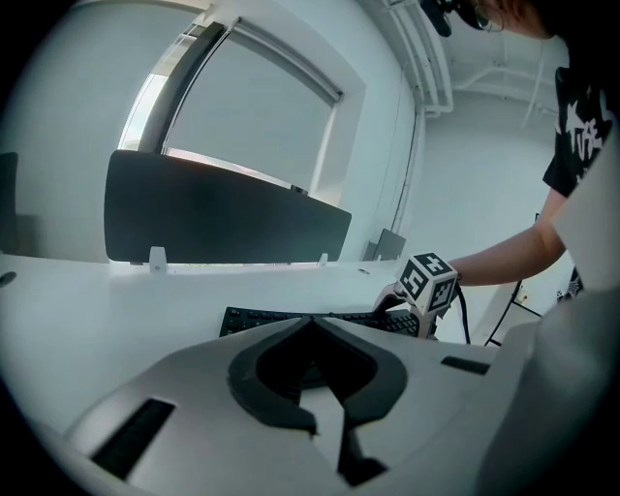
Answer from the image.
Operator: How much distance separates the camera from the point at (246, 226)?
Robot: 35.8 cm.
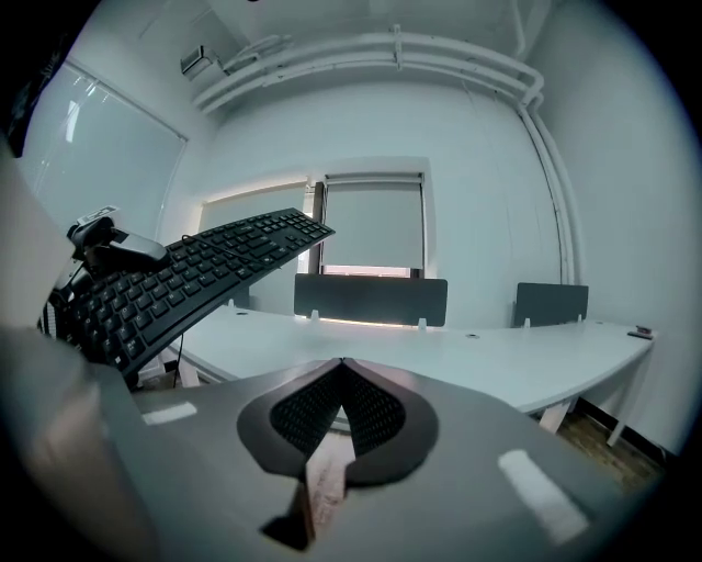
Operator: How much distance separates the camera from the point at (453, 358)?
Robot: 41.6 cm.
